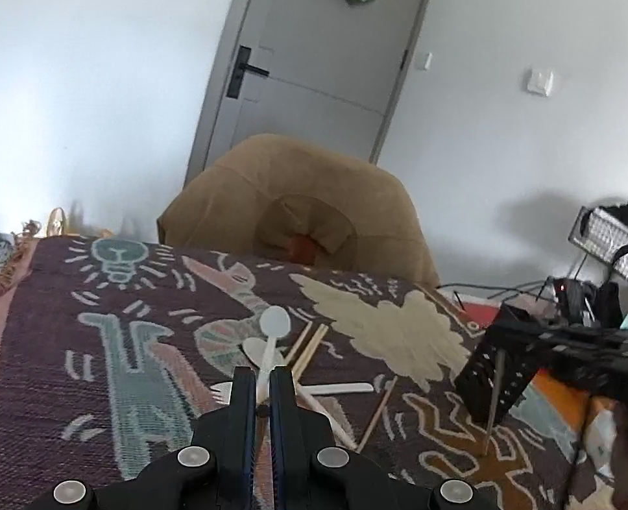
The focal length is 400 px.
the spot at 170,66 distance to camera	1.5 m
the spot at 196,192 distance to camera	0.8 m
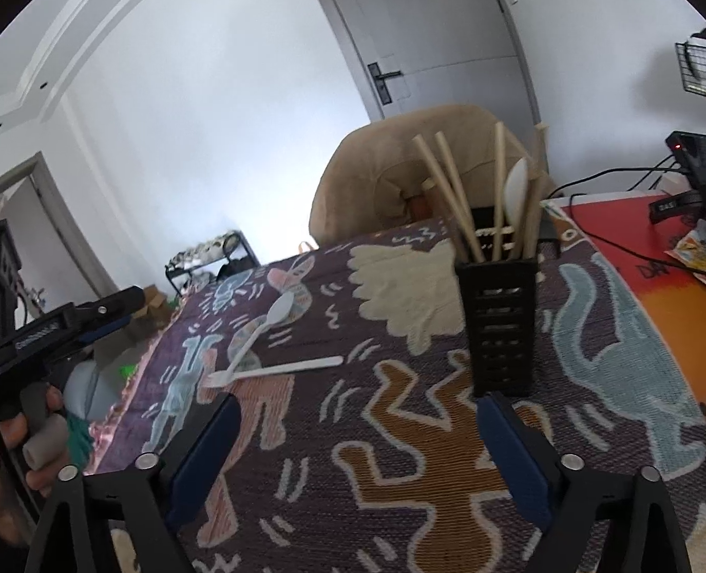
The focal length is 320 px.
the spot at 196,252 distance to camera	1.9 m
the spot at 304,54 distance to camera	1.3 m
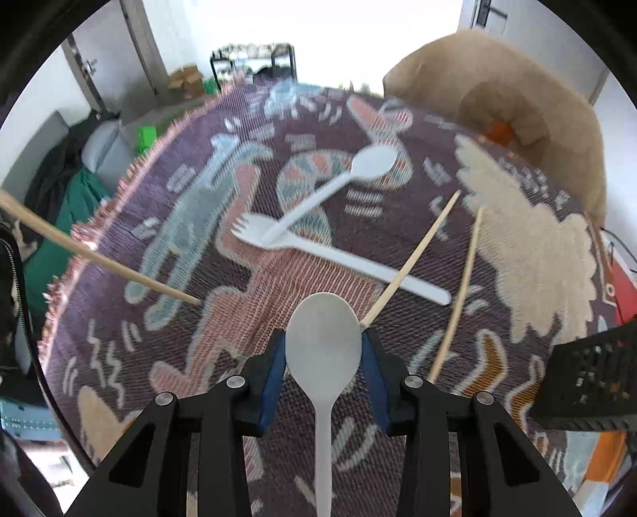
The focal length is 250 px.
the spot at 175,230 distance to camera	0.2 m
the spot at 355,215 distance to camera	0.2 m
